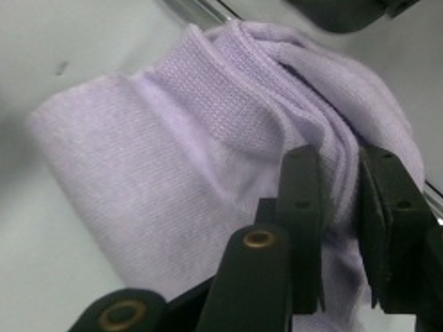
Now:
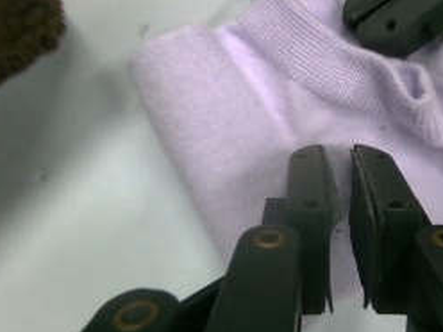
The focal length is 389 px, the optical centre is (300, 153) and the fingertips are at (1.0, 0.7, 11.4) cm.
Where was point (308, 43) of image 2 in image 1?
[228, 101]
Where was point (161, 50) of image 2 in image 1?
[72, 104]
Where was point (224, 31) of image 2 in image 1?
[142, 78]
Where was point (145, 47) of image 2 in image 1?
[53, 101]
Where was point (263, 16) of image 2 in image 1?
[181, 66]
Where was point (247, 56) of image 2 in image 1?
[169, 104]
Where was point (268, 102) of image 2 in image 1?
[195, 155]
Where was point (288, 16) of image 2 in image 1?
[207, 69]
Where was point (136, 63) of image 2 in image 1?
[41, 120]
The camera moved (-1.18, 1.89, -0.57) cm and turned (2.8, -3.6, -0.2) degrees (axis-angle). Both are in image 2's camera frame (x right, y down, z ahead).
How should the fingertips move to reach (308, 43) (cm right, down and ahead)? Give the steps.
In image 1: (228, 101)
Lens distortion: small
With the camera's turn undone = (228, 101) rotated by (-2.8, 3.6, 0.2) degrees = (253, 120)
Disparity in y = 120 - 43 = 77 px
Pixels from centre = 120 - 153 = -33 px
Depth = (focal length · move down - pixels from centre · move ahead) / disparity = (389 · 1.89 - (-33) · (-0.57)) / 77 = (735.21 - 18.81) / 77 = 716.4 / 77 = 9.3 cm
Right of the camera = (x - centre x) · depth / focal length = (308 - 300) · 9.3 / 389 = 0.2 cm
Down from the camera = (y - centre y) · depth / focal length = (43 - 153) · 9.3 / 389 = -2.6 cm
From the fingertips = (right, down, depth) - fingertips = (0.2, -2.6, 9.3) - (1.0, 0.7, 11.4) = (-0.8, -3.3, -2.1) cm
Is that point where the fingertips would close? no
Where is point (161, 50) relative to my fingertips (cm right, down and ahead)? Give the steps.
In image 1: (72, 104)
Lens distortion: small
With the camera's turn undone = (72, 104) rotated by (-2.8, 3.6, 0.2) degrees = (105, 124)
Disparity in y = 124 - 50 = 74 px
Pixels from centre = 124 - 153 = -29 px
Depth = (focal length · move down - pixels from centre · move ahead) / disparity = (389 · 1.89 - (-29) · (-0.57)) / 74 = (735.21 - 16.53) / 74 = 718.68 / 74 = 9.7 cm
Right of the camera = (x - centre x) · depth / focal length = (161 - 300) · 9.7 / 389 = -3.5 cm
Down from the camera = (y - centre y) · depth / focal length = (50 - 153) · 9.7 / 389 = -2.6 cm
From the fingertips = (right, down, depth) - fingertips = (-3.5, -2.6, 9.7) - (1.0, 0.7, 11.4) = (-4.5, -3.3, -1.7) cm
Is that point where the fingertips would close? no
